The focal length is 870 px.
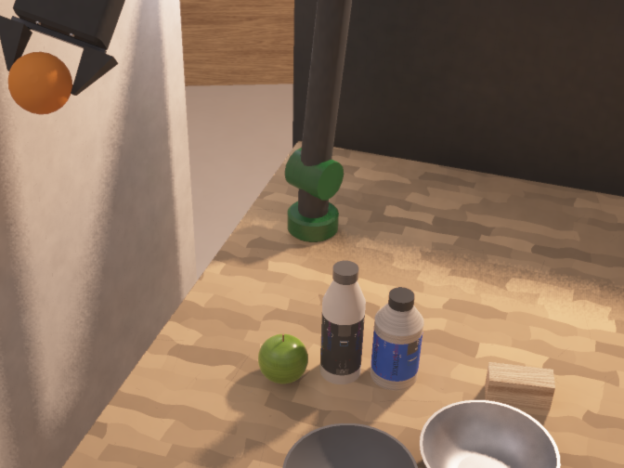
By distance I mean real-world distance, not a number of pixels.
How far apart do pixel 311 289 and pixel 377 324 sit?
0.698 ft

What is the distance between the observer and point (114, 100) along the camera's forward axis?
1.375m

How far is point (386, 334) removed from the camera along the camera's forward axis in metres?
1.011

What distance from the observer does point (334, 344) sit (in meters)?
1.026

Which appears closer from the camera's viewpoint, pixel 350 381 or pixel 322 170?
pixel 350 381

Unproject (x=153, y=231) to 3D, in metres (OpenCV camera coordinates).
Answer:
(-0.292, -0.004, 1.610)

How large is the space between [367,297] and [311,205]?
0.573 ft

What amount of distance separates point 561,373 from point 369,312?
260mm

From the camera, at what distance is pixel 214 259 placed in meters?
1.271

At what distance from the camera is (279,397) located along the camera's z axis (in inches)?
40.90

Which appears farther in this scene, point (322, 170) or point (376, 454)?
point (322, 170)

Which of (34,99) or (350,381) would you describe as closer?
(34,99)

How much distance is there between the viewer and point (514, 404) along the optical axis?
1034 mm

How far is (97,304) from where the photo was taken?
1.452 m

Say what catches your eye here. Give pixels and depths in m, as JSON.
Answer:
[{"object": "block", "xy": [520, 385], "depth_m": 1.017}, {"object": "bottle", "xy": [396, 342], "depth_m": 1.011}]

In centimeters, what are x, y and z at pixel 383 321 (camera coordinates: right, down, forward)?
(8.3, 10.2, 101.5)

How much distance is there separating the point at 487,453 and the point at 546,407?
109mm

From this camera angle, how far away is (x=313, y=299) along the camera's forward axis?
3.930 ft
